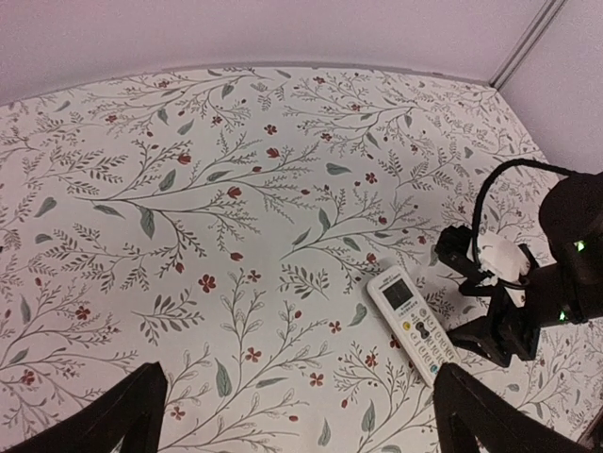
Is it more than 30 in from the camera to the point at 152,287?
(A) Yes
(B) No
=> B
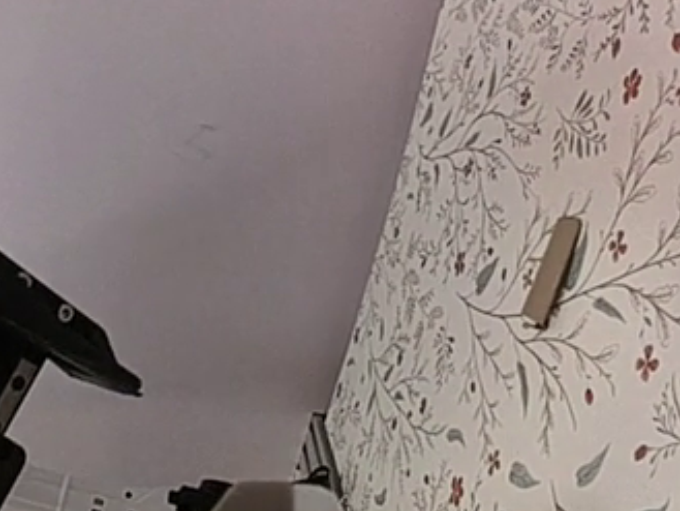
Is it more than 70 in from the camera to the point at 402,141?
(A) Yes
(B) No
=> B
